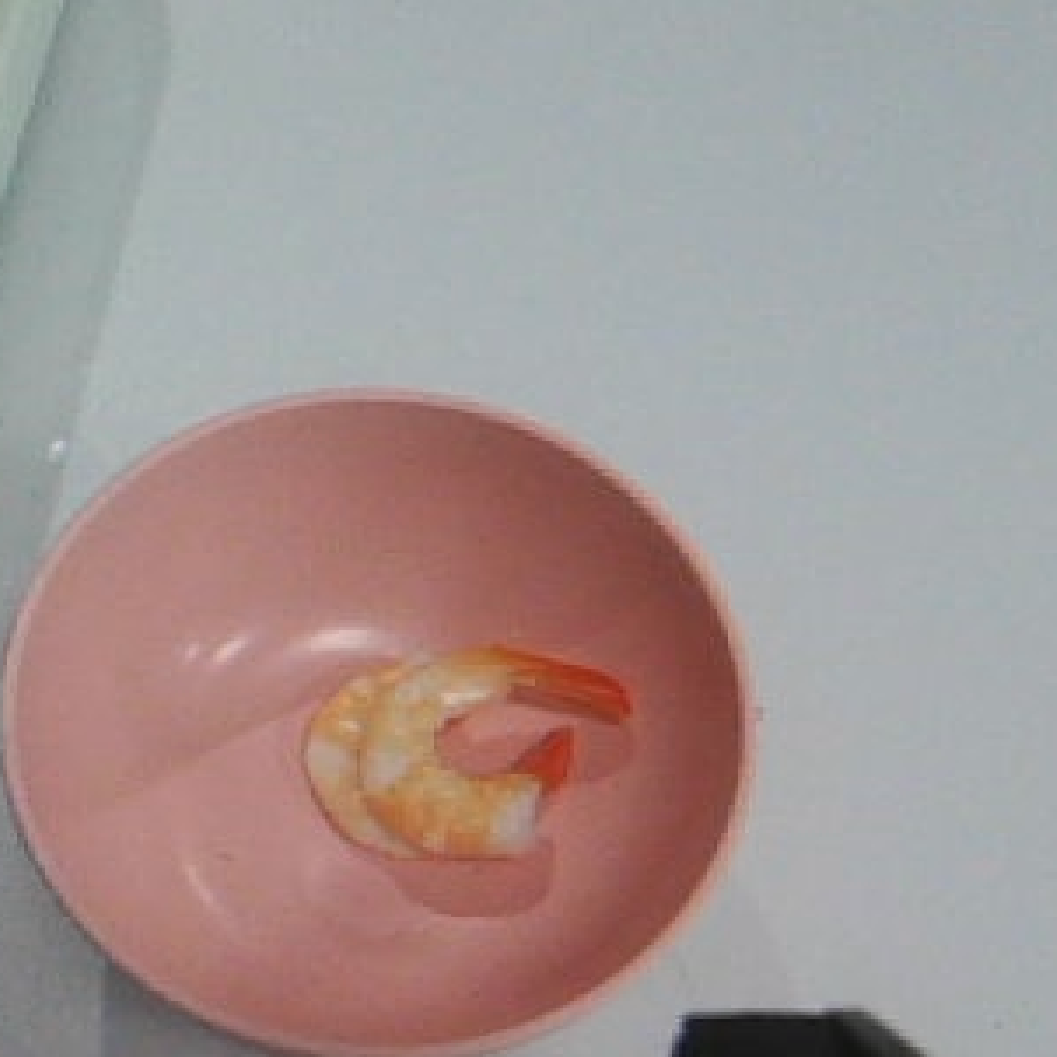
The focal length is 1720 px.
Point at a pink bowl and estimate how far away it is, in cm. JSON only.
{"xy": [302, 544], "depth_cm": 35.2}
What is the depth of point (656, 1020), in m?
0.340
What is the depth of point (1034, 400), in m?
0.410
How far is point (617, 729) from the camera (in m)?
0.339
